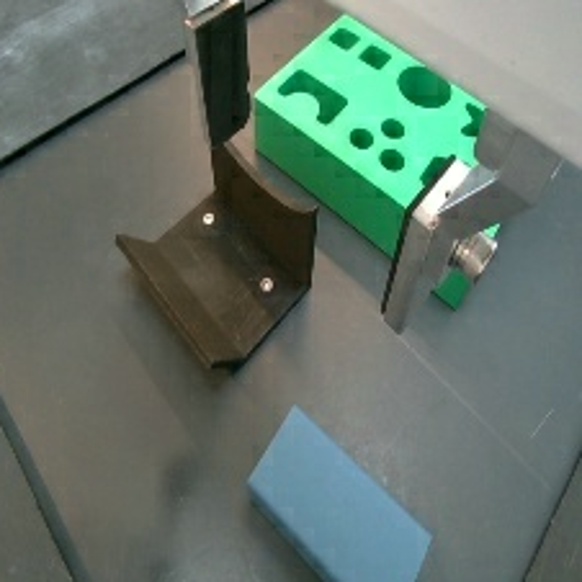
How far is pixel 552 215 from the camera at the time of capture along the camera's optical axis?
387mm

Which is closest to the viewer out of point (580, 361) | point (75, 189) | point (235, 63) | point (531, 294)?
point (235, 63)

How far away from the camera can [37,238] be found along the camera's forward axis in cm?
35.7

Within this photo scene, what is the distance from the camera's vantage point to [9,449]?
0.880ft

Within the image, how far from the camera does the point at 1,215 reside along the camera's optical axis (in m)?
0.368

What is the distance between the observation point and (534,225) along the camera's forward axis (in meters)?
0.380

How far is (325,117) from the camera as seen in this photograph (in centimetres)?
40.6

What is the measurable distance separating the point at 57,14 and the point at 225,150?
24.4 centimetres

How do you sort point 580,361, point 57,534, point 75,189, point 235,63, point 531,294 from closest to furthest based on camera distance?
point 235,63, point 57,534, point 580,361, point 531,294, point 75,189

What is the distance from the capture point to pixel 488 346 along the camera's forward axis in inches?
12.73

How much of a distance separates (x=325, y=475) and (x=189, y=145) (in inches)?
11.41

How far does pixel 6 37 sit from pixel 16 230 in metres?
0.154

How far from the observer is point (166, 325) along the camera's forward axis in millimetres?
323

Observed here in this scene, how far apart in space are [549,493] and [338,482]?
0.151 m

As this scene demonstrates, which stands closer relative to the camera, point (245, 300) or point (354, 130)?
point (245, 300)

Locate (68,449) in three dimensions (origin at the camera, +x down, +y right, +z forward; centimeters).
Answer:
(8.3, -15.6, 27.8)

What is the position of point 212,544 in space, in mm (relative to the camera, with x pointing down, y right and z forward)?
(121, -50, 256)

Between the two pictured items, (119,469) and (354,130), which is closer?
(119,469)

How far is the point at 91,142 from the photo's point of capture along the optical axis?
1.356 feet

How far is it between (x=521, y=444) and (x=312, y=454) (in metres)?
0.156

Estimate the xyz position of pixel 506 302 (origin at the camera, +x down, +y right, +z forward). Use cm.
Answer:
(0.7, 18.3, 34.2)

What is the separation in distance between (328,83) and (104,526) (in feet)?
1.093

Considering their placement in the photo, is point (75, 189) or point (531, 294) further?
point (75, 189)
